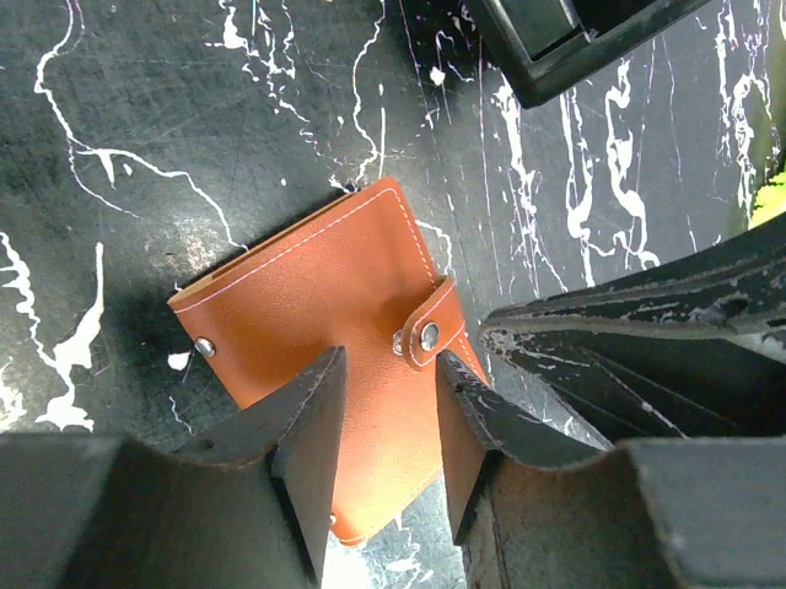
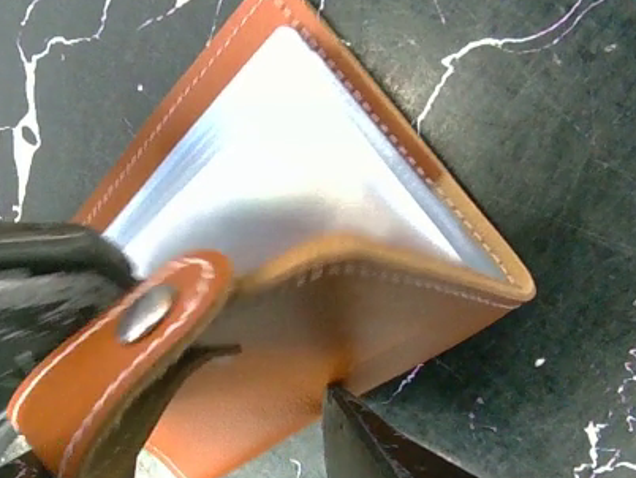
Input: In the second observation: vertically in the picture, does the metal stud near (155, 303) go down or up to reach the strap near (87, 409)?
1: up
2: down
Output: 2
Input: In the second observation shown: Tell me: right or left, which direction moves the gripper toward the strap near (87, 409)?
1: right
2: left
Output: 2
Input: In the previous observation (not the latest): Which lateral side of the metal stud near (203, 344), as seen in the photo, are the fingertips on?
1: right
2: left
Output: 1
